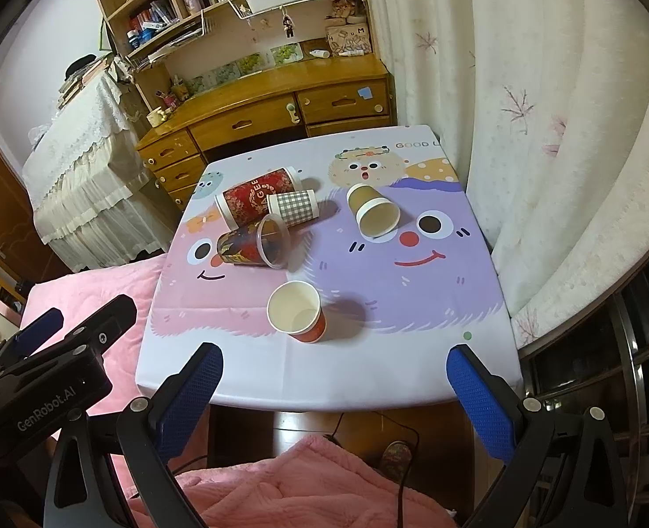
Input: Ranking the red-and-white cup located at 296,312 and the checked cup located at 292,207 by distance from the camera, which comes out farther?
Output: the checked cup
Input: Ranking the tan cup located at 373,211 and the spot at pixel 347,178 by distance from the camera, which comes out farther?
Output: the spot at pixel 347,178
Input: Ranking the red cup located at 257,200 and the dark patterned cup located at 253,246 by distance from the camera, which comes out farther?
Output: the red cup
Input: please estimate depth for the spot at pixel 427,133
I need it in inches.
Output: 26.3 in
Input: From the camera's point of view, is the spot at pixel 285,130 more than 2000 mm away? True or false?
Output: false
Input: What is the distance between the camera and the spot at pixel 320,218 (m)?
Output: 0.548 m
